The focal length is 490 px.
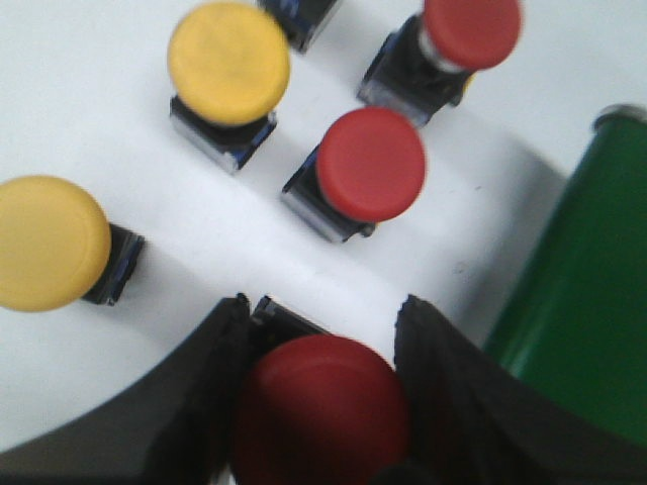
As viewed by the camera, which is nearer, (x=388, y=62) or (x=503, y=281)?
(x=388, y=62)

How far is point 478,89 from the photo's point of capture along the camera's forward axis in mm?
263

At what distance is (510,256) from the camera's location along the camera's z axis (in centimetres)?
25.7

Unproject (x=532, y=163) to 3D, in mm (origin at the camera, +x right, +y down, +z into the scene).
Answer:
(111, -30, 267)

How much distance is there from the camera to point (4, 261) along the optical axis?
5.37 inches

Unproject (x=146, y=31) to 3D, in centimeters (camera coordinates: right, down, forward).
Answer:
(-8.1, -8.5, 22.6)

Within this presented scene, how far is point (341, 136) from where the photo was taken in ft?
0.536

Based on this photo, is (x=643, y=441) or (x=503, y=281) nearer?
(x=643, y=441)

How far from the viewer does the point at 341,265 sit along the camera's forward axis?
23.6 cm

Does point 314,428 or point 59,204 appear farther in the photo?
point 59,204

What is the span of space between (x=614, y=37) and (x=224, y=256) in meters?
0.252

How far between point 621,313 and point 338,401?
13.7 cm

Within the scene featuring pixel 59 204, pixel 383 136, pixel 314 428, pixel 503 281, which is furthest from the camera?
pixel 503 281

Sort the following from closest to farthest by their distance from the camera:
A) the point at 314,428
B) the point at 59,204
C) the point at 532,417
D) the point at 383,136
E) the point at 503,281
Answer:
the point at 532,417 → the point at 314,428 → the point at 59,204 → the point at 383,136 → the point at 503,281

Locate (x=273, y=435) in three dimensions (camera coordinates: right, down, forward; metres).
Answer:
(-0.010, 0.044, 0.102)

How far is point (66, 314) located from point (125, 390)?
0.148 m

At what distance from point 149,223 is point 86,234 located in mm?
77

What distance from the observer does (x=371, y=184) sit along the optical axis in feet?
0.538

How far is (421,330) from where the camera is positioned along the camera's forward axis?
0.109 meters

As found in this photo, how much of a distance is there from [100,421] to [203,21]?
125mm

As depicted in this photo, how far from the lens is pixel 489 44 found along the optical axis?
0.178 meters

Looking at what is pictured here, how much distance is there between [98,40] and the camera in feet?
0.724

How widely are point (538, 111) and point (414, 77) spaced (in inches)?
4.08
